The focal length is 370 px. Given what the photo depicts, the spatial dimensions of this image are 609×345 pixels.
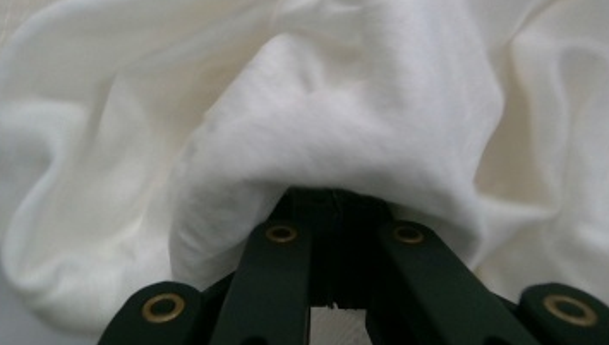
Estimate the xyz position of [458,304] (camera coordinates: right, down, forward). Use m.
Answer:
(0.024, 0.020, 0.059)

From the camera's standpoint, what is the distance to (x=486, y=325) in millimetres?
54

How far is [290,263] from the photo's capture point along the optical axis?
0.234 ft

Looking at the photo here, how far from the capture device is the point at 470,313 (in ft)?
0.185

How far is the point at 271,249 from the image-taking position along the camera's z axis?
0.075 m

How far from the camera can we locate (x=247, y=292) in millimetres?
62

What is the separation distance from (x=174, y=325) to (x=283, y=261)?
23mm

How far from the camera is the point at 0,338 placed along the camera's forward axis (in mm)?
135

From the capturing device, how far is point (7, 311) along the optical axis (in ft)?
0.438

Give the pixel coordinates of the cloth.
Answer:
[331,119]

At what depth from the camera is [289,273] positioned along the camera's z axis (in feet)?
0.224

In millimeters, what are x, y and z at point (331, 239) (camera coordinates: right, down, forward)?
(7, 17, 94)
